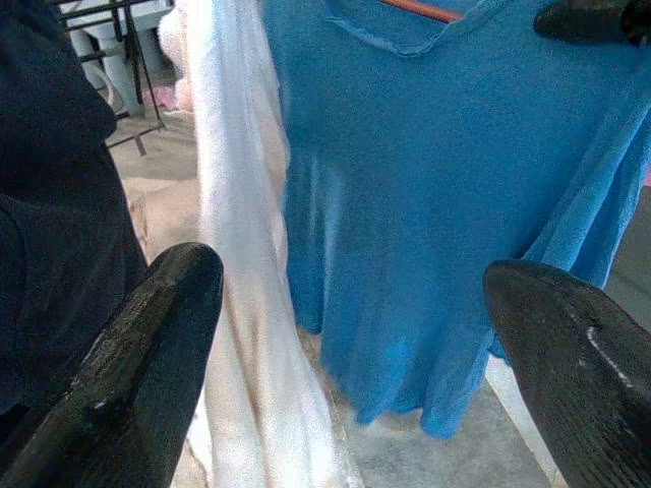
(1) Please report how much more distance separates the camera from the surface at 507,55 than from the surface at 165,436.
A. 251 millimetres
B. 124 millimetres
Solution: A
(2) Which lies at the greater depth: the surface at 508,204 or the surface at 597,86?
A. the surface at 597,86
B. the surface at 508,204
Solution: B
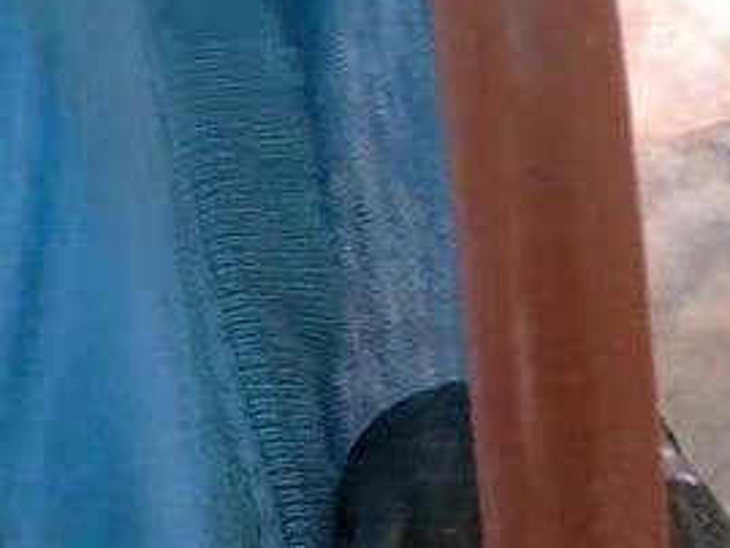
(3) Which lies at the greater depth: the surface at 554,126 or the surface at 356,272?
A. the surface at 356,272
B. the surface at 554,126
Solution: A
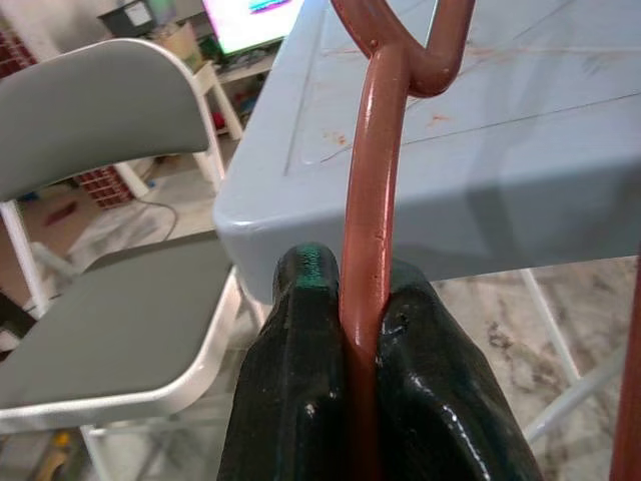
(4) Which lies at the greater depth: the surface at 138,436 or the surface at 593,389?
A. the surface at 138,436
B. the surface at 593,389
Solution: A
